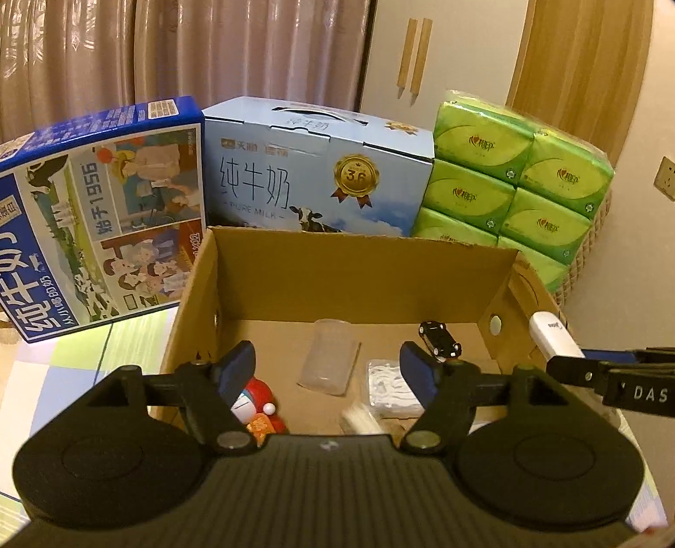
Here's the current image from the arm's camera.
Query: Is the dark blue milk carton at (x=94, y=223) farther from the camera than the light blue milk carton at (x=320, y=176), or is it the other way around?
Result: the light blue milk carton
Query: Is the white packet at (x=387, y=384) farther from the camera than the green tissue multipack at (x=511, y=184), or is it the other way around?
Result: the green tissue multipack
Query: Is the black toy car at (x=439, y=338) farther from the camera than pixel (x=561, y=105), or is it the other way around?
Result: pixel (x=561, y=105)
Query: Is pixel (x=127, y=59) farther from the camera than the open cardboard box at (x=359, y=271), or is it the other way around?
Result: pixel (x=127, y=59)
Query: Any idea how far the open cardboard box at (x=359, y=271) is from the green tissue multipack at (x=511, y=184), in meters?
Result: 0.247 m
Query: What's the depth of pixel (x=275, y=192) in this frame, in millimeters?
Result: 345 mm
